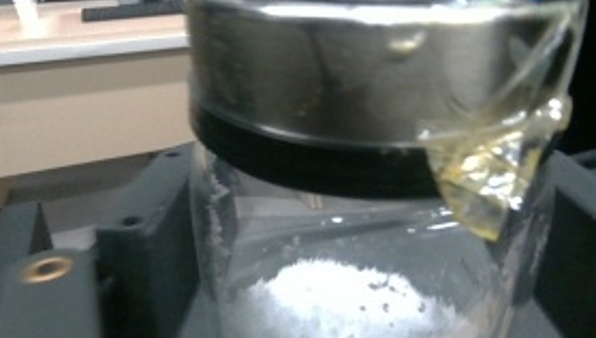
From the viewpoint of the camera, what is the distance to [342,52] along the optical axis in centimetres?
5.0

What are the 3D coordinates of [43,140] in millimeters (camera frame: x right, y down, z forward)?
(-805, -93, 1499)

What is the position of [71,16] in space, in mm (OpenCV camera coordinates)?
(-843, -570, 1723)

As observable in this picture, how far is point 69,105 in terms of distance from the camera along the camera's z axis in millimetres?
1474

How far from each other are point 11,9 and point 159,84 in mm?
815

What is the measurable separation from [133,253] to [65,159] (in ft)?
5.429

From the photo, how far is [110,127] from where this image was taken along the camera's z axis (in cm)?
154.8

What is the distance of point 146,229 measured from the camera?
72mm

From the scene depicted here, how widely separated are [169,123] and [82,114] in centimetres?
27.2

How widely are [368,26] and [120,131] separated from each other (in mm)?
1636

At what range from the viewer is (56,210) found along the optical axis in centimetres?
200.0

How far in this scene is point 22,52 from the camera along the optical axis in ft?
4.447

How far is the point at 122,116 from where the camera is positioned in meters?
1.545

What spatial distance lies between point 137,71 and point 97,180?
92.3 cm

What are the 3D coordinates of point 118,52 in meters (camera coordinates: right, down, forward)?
(-0.555, -0.362, 1.438)

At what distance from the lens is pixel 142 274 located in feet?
0.241

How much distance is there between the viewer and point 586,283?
0.242ft
